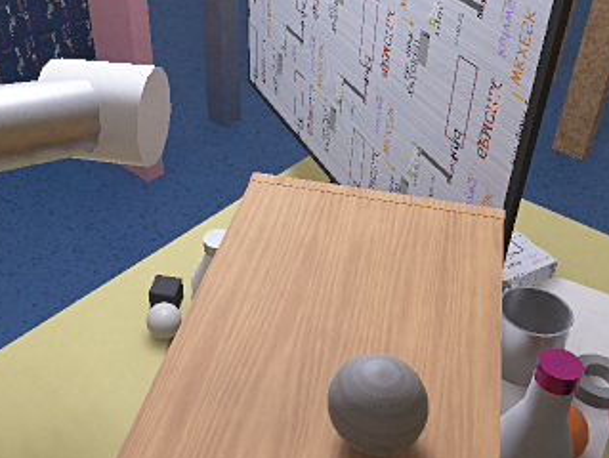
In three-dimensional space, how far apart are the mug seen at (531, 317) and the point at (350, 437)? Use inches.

23.9 inches

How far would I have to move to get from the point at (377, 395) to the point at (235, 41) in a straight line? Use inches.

85.6 inches

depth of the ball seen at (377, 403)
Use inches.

12.1 inches

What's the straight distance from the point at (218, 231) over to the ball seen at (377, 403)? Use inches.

17.8 inches

